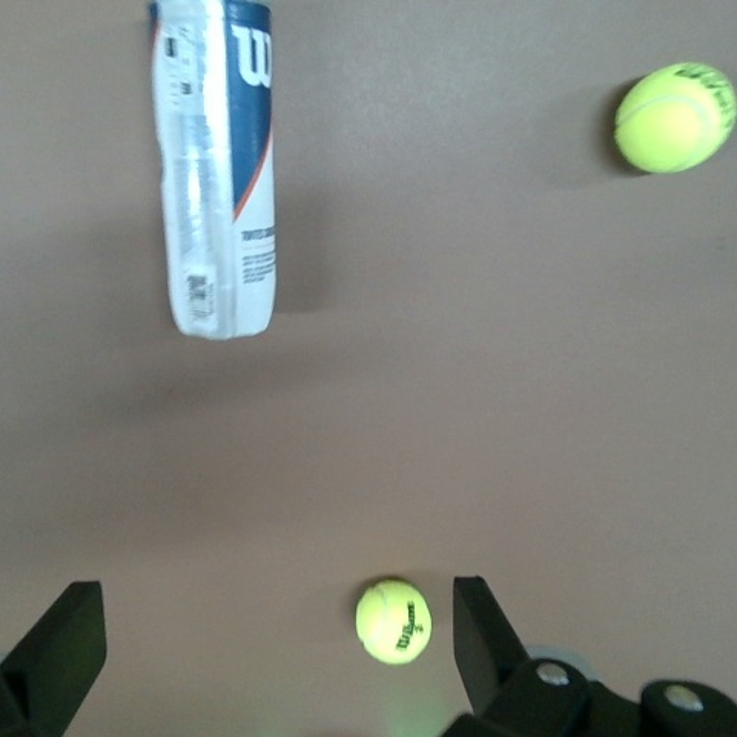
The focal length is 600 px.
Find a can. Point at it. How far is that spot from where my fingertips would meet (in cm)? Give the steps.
Where the fingertips would meet: pixel (279, 587), depth ≈ 16.4 cm
Can: pixel (215, 169), depth ≈ 33.5 cm
Ahead = object depth - fingertip depth = 33.5 - 16.4 = 17.1 cm
Right of the fingertips ≈ -4.7 cm
Down from the fingertips ≈ -17.4 cm
Straight-line distance = sqrt(ahead^2 + right^2 + down^2) = sqrt(17.1^2 + (-4.7)^2 + (-17.4)^2) = 24.8 cm
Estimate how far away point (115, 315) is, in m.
0.47
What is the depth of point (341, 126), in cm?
41.8
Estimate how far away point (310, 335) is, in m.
0.47
